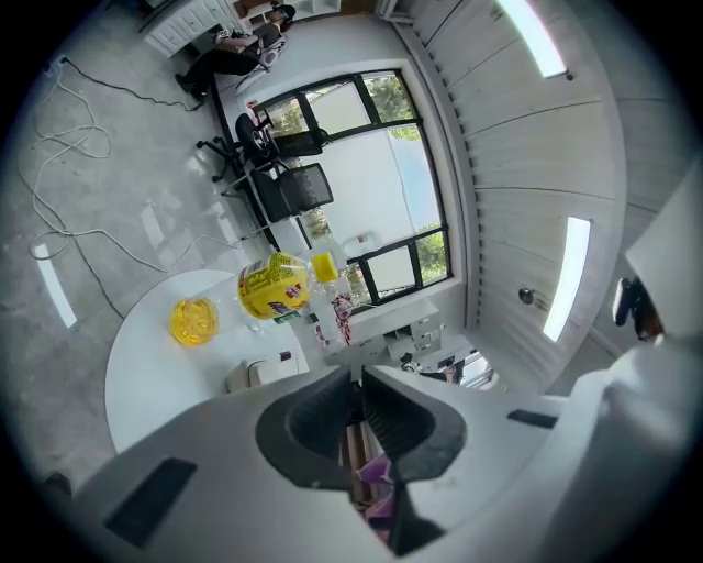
- In this picture, how far from the camera is the point at <492, 337>?
- approximately 2.50 m
- How far away does the point at <428, 342> sit from the point where this was shot?
- approximately 2.44 m
- Please determine how far apart the point at <236, 173> and the point at <492, 337> are.
- approximately 4.59 m
- Is the point at <236, 173> located more distant from the camera compared to the point at <421, 217>?
- no
- What's the distance between the point at <428, 342> and the point at <369, 317>?
- approximately 1.05 m
- What distance separates the point at <421, 217> from the point at <327, 222>?
- approximately 1.47 m
